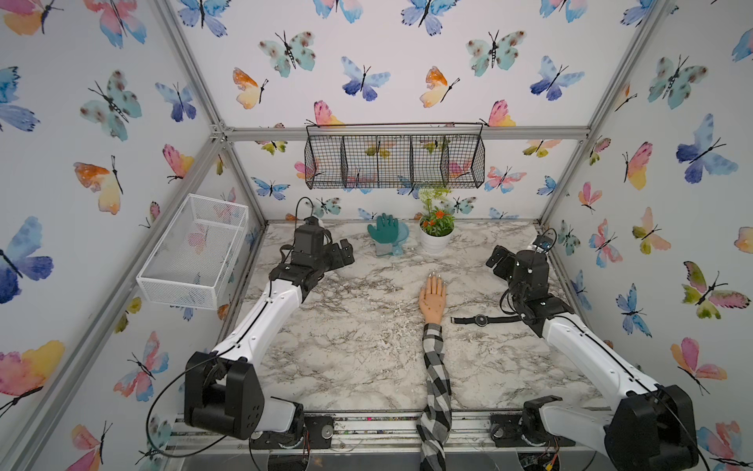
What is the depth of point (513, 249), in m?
1.149
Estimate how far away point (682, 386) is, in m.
0.634
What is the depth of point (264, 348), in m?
0.485
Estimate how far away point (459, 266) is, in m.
1.090
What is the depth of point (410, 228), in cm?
121.2
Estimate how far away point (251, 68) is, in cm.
82.6
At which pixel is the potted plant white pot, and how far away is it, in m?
(436, 227), 1.026 m
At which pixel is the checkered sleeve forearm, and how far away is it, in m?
(434, 423), 0.707 m
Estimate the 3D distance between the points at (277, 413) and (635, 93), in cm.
118.0
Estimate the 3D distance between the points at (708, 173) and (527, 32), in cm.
52.7
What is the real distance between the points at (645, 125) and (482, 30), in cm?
61.2
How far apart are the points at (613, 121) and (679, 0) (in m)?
0.284
